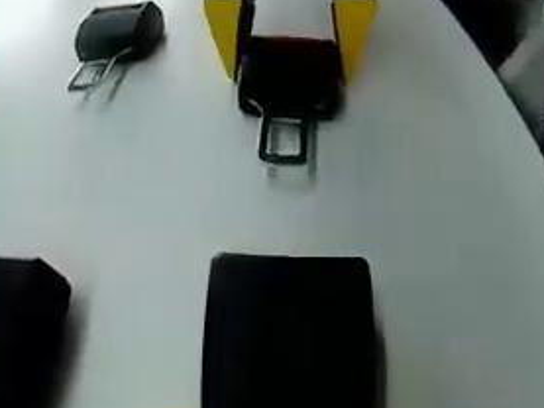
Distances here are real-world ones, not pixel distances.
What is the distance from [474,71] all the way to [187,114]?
0.597 ft

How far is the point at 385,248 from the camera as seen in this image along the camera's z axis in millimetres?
157

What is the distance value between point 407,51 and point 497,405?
212 millimetres

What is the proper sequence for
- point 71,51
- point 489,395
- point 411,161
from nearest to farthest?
point 489,395, point 411,161, point 71,51

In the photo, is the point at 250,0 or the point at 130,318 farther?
the point at 250,0

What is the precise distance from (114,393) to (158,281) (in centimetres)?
4.4

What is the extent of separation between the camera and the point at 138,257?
0.502 ft

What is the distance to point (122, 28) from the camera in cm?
22.2

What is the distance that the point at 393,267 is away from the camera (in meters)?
0.152

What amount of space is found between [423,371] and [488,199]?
0.090 meters

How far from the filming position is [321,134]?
7.66 inches

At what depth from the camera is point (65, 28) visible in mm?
273

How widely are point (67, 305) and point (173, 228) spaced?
5.1 cm

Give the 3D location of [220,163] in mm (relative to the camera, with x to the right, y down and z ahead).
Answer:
(-22, -18, 182)

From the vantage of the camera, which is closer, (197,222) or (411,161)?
(197,222)

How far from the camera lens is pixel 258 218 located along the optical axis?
0.165 m

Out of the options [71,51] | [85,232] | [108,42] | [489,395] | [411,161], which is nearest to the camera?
[489,395]

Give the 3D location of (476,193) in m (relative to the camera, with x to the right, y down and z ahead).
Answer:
(0.094, -0.006, 0.176)

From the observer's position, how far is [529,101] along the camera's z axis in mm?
229

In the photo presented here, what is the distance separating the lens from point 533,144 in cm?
20.0

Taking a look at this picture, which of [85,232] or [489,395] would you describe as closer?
[489,395]

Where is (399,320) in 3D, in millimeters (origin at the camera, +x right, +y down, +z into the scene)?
(46, 41, 139)

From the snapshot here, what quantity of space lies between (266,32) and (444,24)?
140 mm
